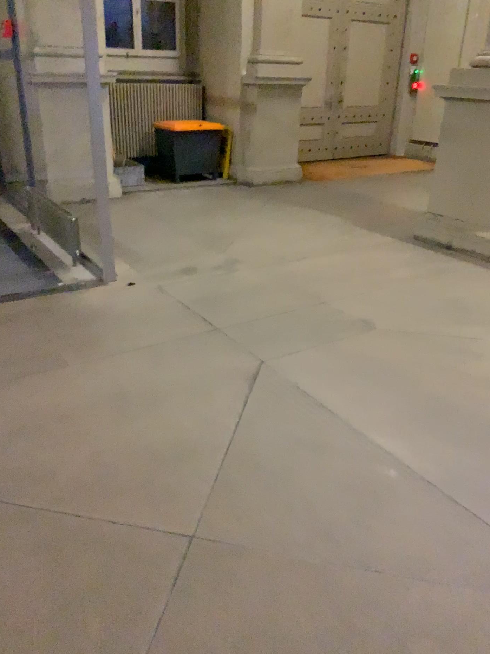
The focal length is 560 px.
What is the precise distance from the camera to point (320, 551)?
1809 millimetres

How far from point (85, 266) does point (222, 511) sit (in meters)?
2.79

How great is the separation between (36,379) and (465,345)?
2.33 metres

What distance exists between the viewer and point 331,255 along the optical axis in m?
4.63

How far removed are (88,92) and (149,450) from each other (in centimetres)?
239

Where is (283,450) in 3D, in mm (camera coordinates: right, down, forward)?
(156, 501, 2276)

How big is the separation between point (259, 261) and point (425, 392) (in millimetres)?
2081

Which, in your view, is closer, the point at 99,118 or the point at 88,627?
the point at 88,627

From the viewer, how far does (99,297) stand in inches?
146

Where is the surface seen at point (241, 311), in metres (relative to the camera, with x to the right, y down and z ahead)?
(-0.02, -0.10, 3.57)

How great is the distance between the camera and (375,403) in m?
2.61

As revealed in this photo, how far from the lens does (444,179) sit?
16.2 feet

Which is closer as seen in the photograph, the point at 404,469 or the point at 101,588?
the point at 101,588

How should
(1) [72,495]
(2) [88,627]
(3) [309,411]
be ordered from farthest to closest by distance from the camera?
(3) [309,411] > (1) [72,495] > (2) [88,627]

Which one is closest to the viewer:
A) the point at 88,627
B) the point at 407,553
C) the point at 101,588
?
the point at 88,627

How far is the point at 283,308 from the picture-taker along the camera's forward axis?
143 inches

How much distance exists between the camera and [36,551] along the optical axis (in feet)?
5.81

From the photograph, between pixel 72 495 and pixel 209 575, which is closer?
pixel 209 575

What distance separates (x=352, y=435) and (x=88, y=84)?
8.69 feet

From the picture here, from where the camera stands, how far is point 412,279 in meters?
4.18

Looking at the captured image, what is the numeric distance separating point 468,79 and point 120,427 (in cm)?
409

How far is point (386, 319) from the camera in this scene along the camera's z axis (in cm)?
351

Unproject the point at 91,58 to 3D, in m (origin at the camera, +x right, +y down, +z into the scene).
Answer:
(-0.93, -1.62, 3.37)
